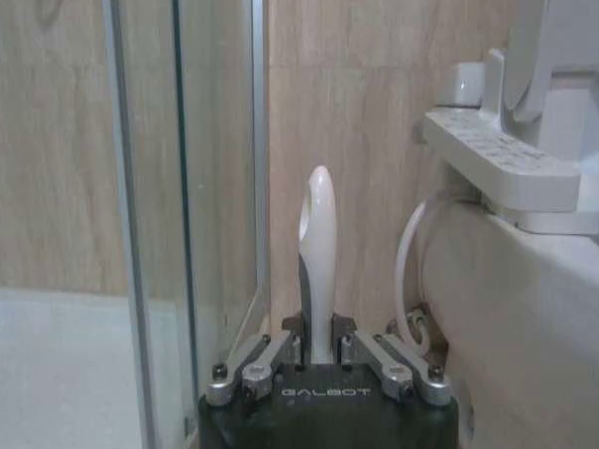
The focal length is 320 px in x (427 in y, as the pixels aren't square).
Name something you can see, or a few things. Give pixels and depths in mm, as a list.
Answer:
- toilet brush (318, 253): 167 mm

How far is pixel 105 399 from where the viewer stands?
25.09 inches

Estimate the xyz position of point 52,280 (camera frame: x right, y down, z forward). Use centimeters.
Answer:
(-68.3, 11.5, 89.9)

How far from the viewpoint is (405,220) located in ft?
2.56

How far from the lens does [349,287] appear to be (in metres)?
0.83

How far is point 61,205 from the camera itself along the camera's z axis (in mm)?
863

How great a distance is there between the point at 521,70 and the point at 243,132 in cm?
50.6

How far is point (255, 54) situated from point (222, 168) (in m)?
0.25

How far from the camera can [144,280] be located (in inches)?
14.18

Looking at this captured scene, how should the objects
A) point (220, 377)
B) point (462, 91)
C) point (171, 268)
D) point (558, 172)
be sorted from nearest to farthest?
point (220, 377) < point (558, 172) < point (171, 268) < point (462, 91)

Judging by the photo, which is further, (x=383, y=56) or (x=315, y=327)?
(x=383, y=56)

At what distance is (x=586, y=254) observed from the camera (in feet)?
1.08

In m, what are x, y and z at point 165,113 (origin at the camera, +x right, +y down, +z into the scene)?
(-0.153, -0.095, 0.371)

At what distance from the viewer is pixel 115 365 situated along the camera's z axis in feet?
2.36

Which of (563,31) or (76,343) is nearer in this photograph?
(563,31)

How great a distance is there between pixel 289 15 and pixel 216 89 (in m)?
0.28

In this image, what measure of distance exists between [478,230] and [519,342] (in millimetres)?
132

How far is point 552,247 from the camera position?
0.35m
